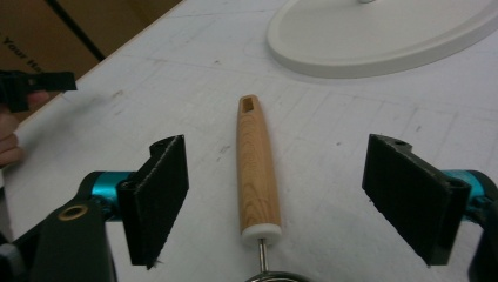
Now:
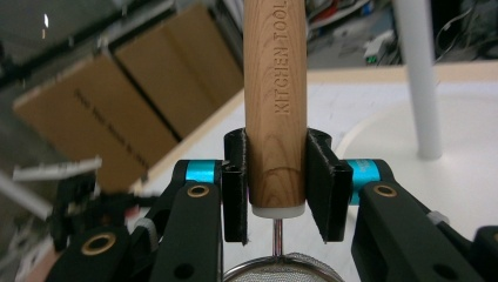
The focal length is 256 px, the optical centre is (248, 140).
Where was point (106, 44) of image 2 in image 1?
out of view
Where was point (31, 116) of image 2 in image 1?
out of view
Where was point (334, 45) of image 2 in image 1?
out of view
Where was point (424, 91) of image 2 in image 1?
out of view
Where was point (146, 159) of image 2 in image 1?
hidden
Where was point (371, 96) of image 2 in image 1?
out of view
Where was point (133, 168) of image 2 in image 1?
hidden
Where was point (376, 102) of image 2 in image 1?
out of view
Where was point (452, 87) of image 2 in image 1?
out of view
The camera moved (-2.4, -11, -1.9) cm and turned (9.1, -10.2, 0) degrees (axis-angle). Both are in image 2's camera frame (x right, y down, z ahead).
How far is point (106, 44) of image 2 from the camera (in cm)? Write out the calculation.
In image 1: out of view, so can't triangulate
Estimated depth: about 186.3 cm
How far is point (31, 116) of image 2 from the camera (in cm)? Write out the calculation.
In image 1: out of view, so can't triangulate
Estimated depth: about 155.8 cm
